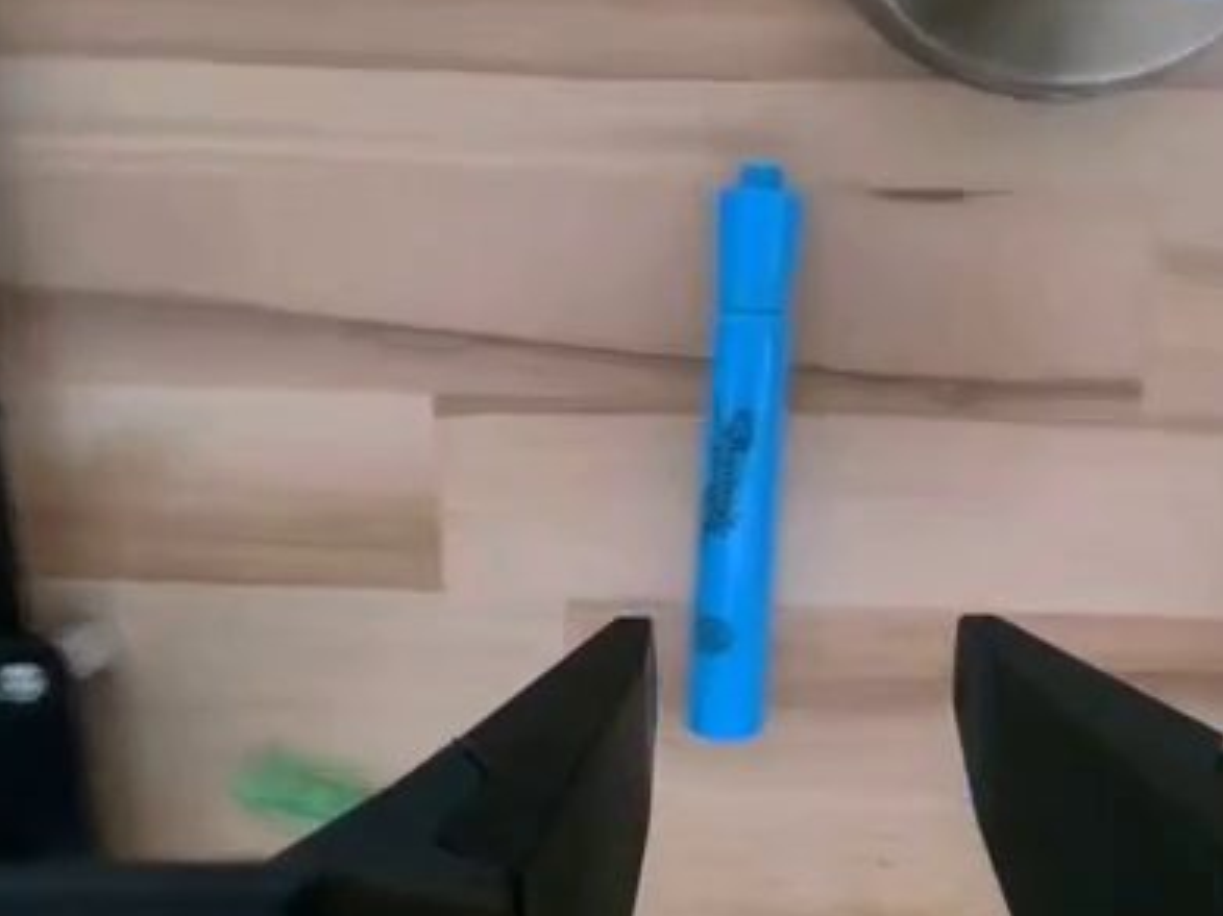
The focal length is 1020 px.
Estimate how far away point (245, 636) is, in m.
0.240
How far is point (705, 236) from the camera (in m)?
0.215
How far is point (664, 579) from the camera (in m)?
0.233
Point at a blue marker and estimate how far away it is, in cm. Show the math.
Pixel: (739, 458)
Edges: (727, 743), (760, 165)
Size in the image = sqrt((760 - 727)**2 + (743 - 165)**2) = 579 px
True size ~ 12.2 cm
Distance from the camera = focal length * true size / size in the image = 1020 * 12.2 / 579 = 21.5 cm
